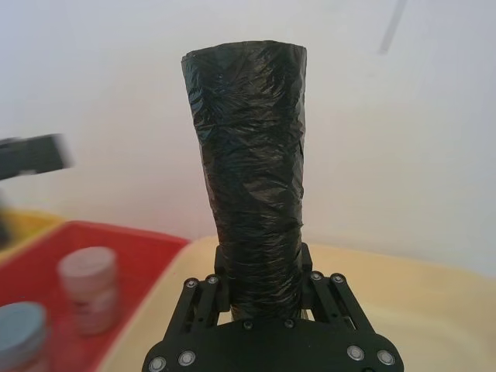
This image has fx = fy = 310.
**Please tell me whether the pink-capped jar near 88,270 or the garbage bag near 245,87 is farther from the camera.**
pink-capped jar

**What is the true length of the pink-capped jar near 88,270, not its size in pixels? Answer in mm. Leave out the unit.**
84

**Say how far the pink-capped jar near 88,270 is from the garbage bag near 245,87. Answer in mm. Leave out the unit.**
248

